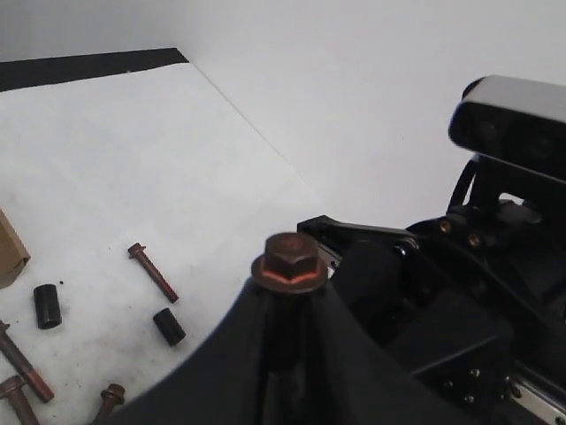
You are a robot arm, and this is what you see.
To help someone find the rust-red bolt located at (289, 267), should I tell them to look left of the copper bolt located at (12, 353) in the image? No
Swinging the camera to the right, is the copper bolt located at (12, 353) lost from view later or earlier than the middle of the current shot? Earlier
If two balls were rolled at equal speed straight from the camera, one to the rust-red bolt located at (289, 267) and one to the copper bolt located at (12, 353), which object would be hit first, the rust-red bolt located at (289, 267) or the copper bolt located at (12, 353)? The rust-red bolt
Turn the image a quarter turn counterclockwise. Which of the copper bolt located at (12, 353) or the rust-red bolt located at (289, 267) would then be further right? The copper bolt
